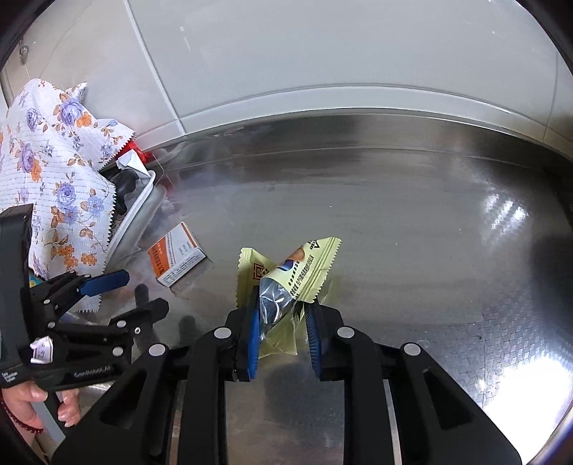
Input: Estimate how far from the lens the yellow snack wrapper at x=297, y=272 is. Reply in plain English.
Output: The camera is 4.6 in from the yellow snack wrapper at x=297, y=272.
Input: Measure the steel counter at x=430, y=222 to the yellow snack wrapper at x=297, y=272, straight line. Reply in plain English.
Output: I get 5.4 in.
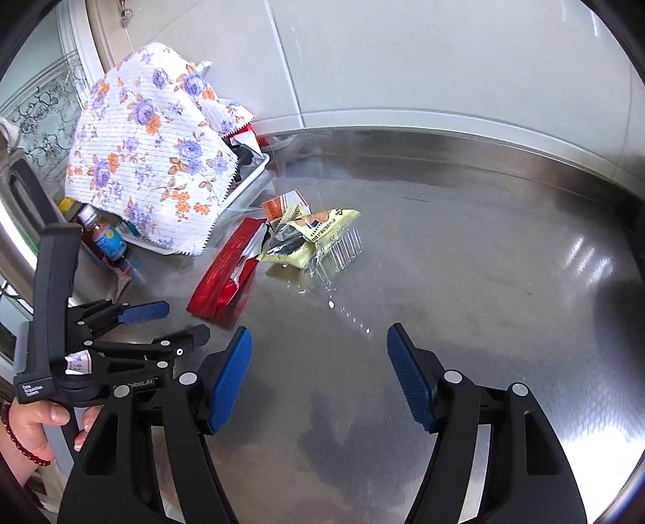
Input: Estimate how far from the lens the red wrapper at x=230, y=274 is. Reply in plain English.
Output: The camera is 9.6 in from the red wrapper at x=230, y=274.
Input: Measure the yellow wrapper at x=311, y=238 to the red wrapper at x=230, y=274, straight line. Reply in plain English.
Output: I get 3.7 in.
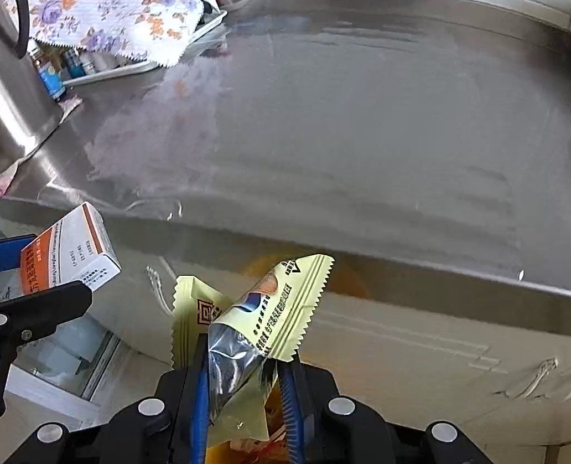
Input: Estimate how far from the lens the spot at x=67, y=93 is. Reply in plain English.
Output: The camera is 18.3 in from the spot at x=67, y=93.
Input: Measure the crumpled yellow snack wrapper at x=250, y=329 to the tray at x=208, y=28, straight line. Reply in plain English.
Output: I get 22.5 in.
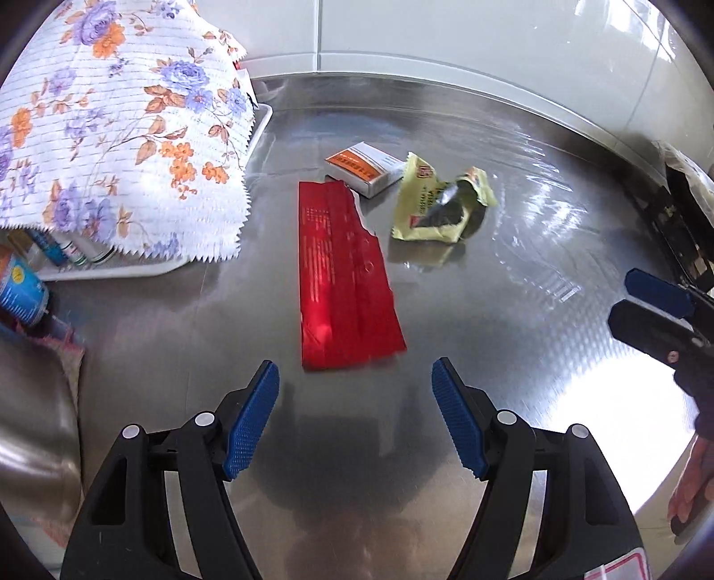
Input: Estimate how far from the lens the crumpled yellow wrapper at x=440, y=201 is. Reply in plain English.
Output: The camera is 6.4 in from the crumpled yellow wrapper at x=440, y=201.
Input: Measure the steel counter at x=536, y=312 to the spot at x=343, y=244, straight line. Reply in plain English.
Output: I get 5.7 in.
